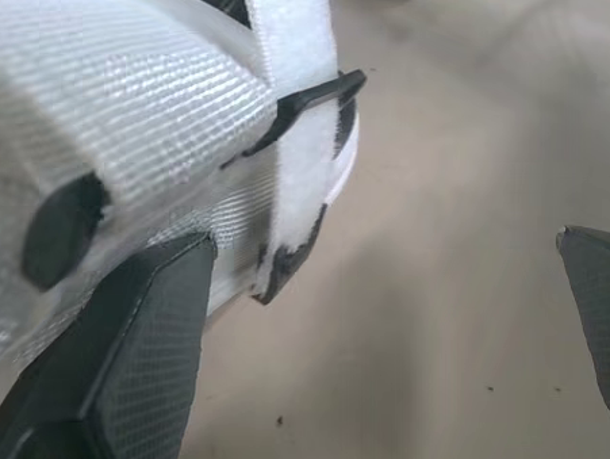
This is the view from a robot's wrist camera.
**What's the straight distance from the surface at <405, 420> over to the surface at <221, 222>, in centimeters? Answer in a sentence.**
A straight line from the surface at <405, 420> to the surface at <221, 222> would be 6.3 cm long.

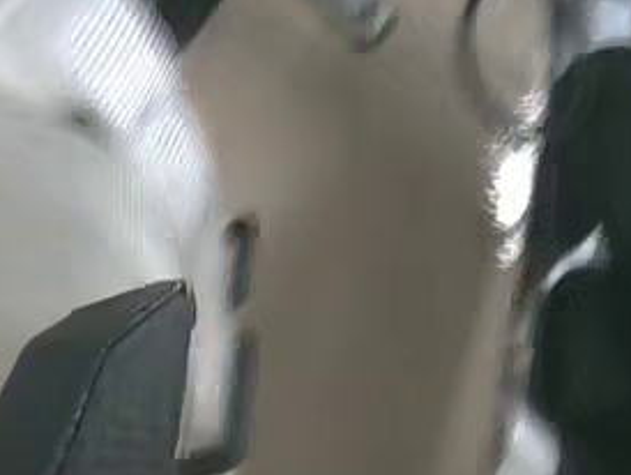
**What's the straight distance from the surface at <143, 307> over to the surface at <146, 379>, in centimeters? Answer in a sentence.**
A straight line from the surface at <143, 307> to the surface at <146, 379> would be 0.8 cm long.

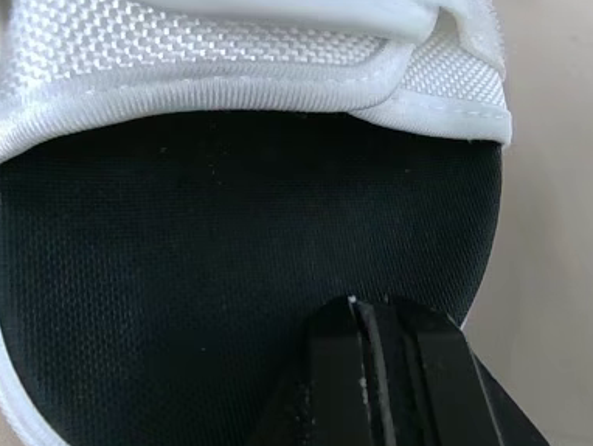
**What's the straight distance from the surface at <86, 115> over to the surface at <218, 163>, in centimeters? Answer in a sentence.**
A straight line from the surface at <86, 115> to the surface at <218, 163> would be 2.2 cm long.

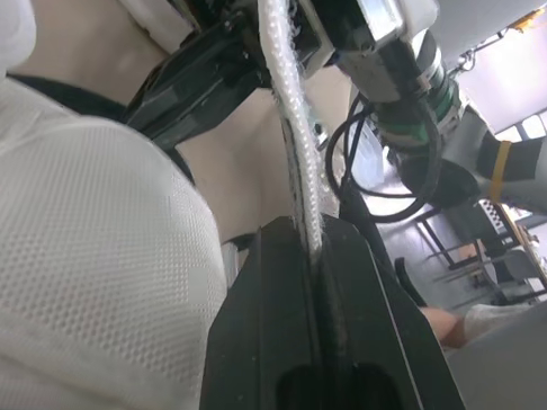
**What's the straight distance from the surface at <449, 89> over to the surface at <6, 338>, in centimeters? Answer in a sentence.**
A straight line from the surface at <449, 89> to the surface at <6, 338> would be 31.7 cm long.

